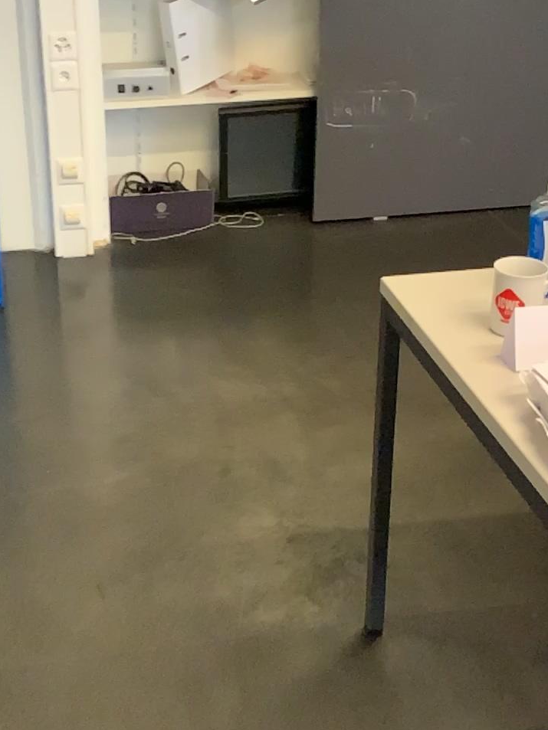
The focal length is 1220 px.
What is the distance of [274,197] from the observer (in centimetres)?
456

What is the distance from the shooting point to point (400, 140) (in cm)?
433

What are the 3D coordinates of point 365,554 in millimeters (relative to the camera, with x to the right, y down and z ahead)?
(169, 349, 2296)

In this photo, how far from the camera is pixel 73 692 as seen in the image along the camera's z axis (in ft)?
7.30

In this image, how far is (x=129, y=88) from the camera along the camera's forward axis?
4.29 meters

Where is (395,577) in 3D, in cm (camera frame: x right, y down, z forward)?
(24, 43, 254)

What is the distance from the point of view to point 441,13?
13.7ft

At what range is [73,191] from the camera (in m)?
4.16

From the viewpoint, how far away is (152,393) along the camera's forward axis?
3.26 meters

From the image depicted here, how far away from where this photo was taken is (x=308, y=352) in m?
3.47

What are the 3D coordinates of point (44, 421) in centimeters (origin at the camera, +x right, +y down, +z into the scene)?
(-59, 15, 311)

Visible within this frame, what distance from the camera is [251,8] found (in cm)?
432
